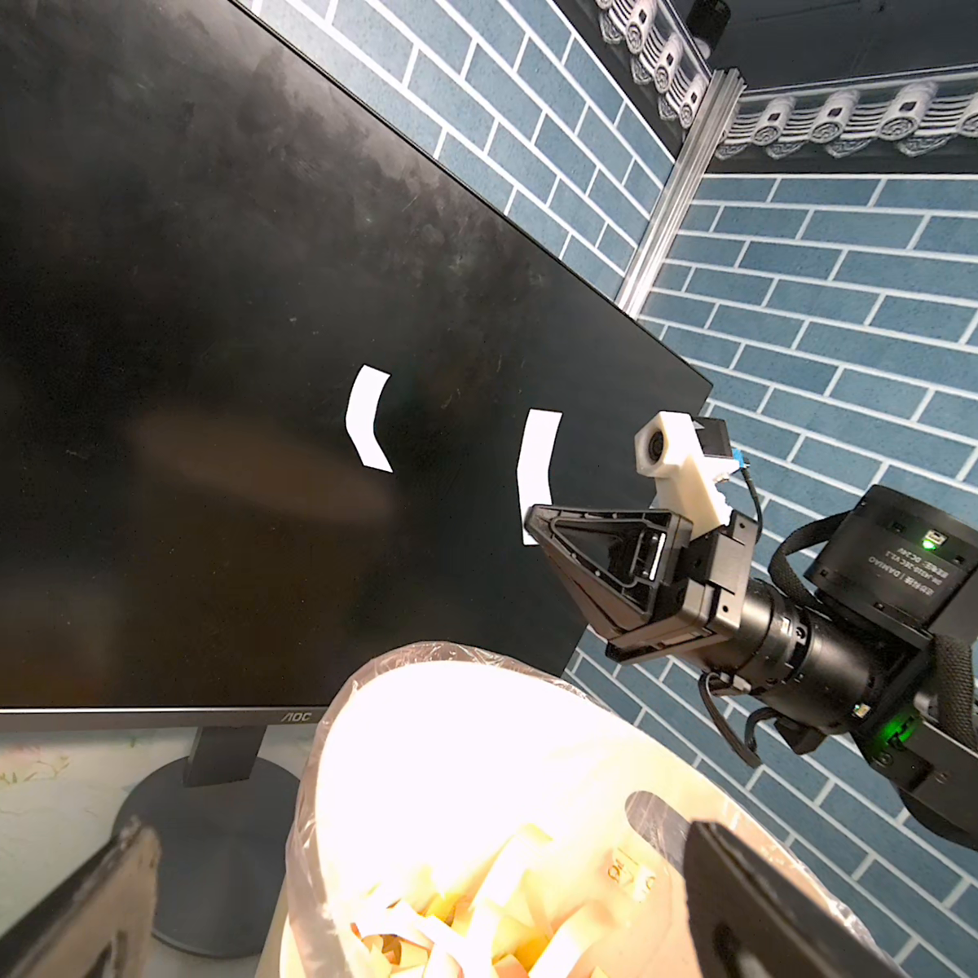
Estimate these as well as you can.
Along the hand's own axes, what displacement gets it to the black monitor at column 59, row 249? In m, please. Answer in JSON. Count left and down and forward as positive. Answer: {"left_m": 0.155, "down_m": -0.080, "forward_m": 0.198}
